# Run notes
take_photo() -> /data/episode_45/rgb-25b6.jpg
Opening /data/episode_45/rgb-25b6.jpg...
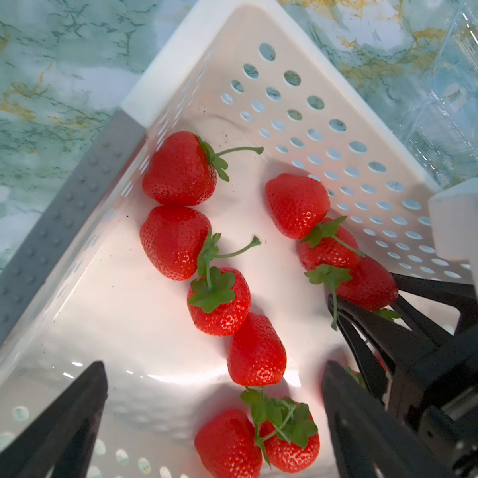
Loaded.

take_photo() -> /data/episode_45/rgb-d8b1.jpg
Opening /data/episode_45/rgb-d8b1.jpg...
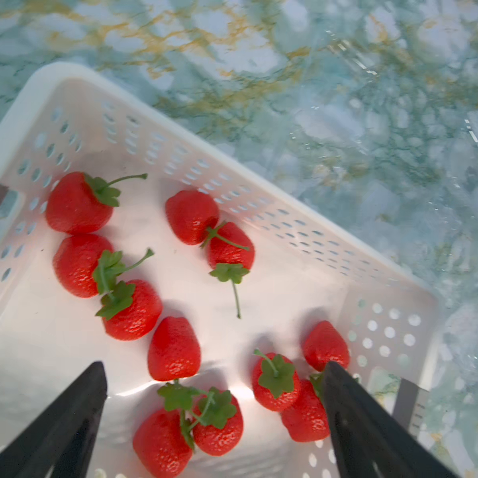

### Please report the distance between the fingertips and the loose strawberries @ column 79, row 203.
0.131 metres

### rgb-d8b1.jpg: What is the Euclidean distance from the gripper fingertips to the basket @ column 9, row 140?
0.127 metres

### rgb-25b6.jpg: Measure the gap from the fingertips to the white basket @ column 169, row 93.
0.094 metres

